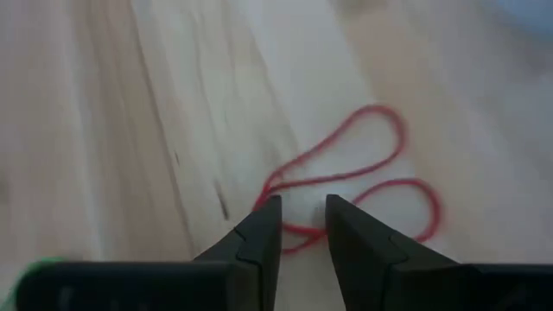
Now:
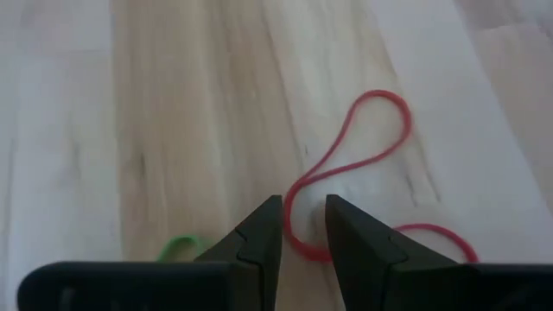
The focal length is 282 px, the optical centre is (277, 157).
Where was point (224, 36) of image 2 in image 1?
[90, 55]
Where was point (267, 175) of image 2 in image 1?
[134, 191]
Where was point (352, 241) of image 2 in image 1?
on the gripper
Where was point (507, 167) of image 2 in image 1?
[378, 151]
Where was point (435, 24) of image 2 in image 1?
[304, 19]
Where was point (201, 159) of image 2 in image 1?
[66, 184]
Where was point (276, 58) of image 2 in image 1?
[144, 71]
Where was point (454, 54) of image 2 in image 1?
[323, 46]
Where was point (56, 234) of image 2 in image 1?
out of view
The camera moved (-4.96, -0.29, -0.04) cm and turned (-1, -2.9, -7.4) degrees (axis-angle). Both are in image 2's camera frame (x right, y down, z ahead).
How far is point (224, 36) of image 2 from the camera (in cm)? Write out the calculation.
Match in image 1: (90, 55)
Lens distortion: small
Without the rotation = (90, 55) rotated by (1, 2.9, 7.4) degrees = (123, 31)
Shift in x = 123 - 224 = -101 px
Pixels from centre = 123 - 277 = -154 px
Depth = (focal length * move right - pixels from centre * move ahead) / shift = (282 * (-4.96) - (-154) * (-0.04)) / (-101) = (-1398.72 - 6.16) / (-101) = -1404.88 / (-101) = 13.9 cm
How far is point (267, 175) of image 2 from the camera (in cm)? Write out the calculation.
Match in image 1: (134, 191)
Lens distortion: small
Without the rotation = (134, 191) rotated by (1, 2.9, 7.4) degrees = (149, 168)
Shift in x = 149 - 267 = -118 px
Pixels from centre = 149 - 277 = -128 px
Depth = (focal length * move right - pixels from centre * move ahead) / shift = (282 * (-4.96) - (-128) * (-0.04)) / (-118) = (-1398.72 - 5.12) / (-118) = -1403.84 / (-118) = 11.9 cm
